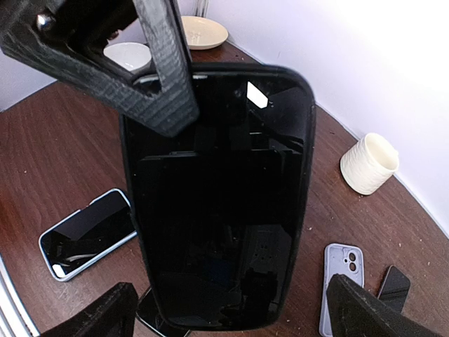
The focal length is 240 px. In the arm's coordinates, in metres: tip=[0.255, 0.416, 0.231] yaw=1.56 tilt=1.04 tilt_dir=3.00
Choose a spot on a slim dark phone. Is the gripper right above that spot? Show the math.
Slim dark phone: at (395, 287)
Spot straight below the gripper: (224, 296)
Error right in the image ≈ 0.351 m
Error up in the image ≈ -0.007 m (measured in the arm's xy plane; from this camera angle, the point appears above the landing spot)
Image right, in the arm's axes = (cos(yaw), sin(yaw)) = (cos(1.56), sin(1.56)) = (0.011, 1.000)
Image up, in the arm's axes = (-sin(yaw), cos(yaw)) = (-1.000, 0.011)
Move = error right × image right + error up × image up = 0.351 × (0.011, 1.000) + (-0.007) × (-1.000, 0.011) = (0.011, 0.351) m
New position = tip + move = (0.255, 0.416) + (0.011, 0.351) = (0.266, 0.767) m
Length of the move = √(0.011² + 0.351²) = 0.351 m
Lined up (within 0.02 m)? 0.351 ≥ 0.02, so no
